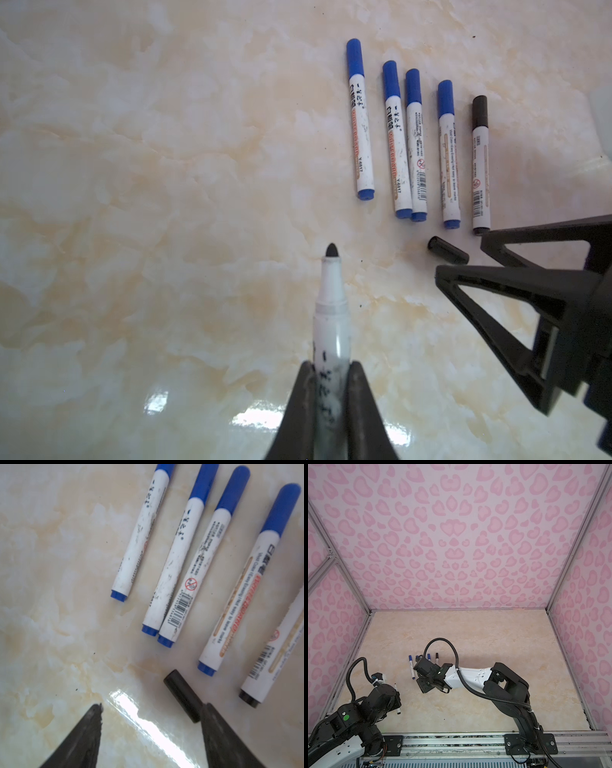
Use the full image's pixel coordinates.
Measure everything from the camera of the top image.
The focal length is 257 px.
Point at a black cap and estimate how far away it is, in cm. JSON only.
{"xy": [479, 110], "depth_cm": 26.1}
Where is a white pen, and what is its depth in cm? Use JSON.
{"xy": [331, 314], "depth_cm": 8.3}
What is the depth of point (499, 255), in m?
0.193
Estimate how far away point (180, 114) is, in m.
0.189
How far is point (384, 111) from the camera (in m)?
0.240
